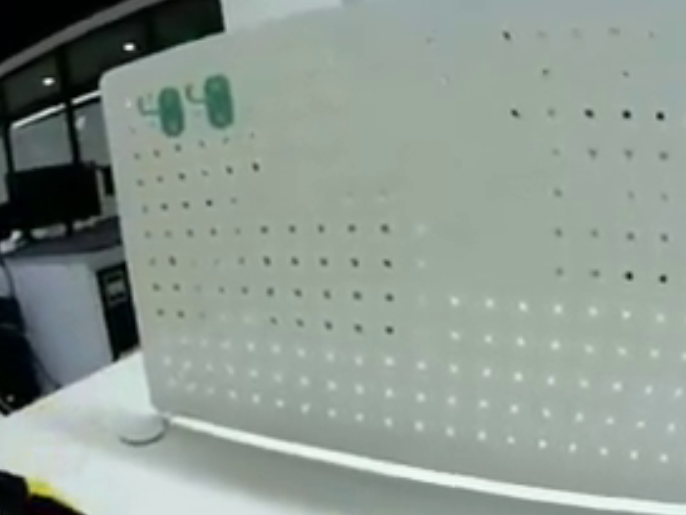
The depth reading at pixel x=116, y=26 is 377.8 cm.
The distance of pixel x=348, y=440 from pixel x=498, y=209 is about 23.0 cm.
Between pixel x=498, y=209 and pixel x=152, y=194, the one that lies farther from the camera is pixel x=152, y=194.
